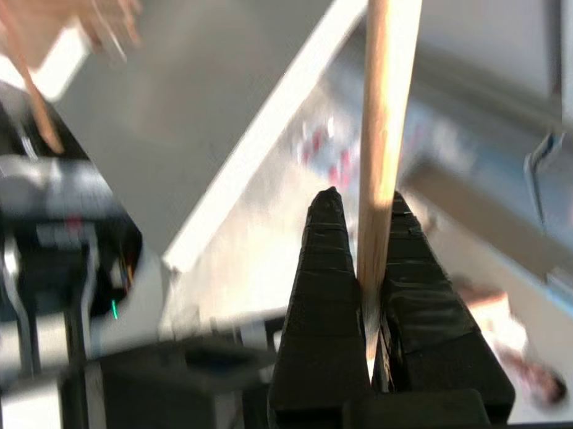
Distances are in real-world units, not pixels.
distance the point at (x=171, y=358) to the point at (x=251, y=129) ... 14.2 inches
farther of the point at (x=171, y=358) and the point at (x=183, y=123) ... the point at (x=171, y=358)
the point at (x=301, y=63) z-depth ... 10.5 inches
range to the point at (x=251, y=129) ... 11.2 inches
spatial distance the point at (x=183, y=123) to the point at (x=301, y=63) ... 4.4 inches
